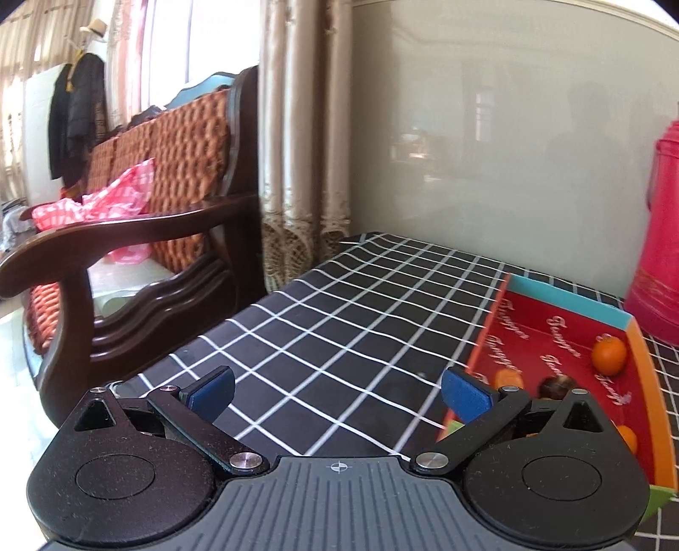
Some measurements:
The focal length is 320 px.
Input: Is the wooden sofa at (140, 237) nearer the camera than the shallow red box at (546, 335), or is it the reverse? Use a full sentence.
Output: Of the two, the wooden sofa at (140, 237) and the shallow red box at (546, 335), the one nearest the camera is the shallow red box.
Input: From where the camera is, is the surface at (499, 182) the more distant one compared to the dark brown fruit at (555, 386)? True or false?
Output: True
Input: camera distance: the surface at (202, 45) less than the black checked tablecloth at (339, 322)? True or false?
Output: False
